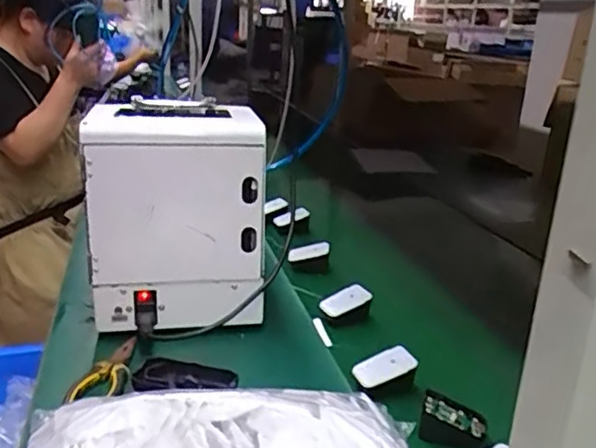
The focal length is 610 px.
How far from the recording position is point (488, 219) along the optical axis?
55.10 inches

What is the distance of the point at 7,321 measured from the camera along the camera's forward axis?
1572 millimetres

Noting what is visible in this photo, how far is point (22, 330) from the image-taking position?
1560 millimetres

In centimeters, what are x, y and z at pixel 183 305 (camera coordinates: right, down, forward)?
(-14.9, 10.5, 79.1)

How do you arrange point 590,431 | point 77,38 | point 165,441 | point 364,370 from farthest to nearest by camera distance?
point 77,38 → point 364,370 → point 165,441 → point 590,431

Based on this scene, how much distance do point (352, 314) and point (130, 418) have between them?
42.4 cm

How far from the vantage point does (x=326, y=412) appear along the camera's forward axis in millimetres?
536

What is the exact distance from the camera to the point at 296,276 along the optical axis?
1.052m

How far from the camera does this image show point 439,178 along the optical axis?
170.3 cm

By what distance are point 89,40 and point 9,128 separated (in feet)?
1.022

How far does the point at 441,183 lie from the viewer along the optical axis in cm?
170.5

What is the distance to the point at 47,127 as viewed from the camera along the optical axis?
1536 millimetres

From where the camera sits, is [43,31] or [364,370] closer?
[364,370]

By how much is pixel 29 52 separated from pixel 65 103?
6.12 inches

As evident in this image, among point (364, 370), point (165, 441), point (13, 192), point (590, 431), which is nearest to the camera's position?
point (590, 431)

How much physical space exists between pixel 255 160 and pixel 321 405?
324mm

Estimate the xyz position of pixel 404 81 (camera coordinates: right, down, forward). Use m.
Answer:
(0.383, -0.513, 2.200)

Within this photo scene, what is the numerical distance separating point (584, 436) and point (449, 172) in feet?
4.900

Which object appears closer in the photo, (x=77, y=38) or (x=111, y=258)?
(x=111, y=258)

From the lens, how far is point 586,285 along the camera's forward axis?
275 millimetres

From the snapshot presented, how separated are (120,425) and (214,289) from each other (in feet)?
0.952

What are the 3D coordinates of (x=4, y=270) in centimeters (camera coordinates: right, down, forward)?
(-75.5, 12.1, 157.3)

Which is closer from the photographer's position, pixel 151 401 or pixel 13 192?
pixel 151 401
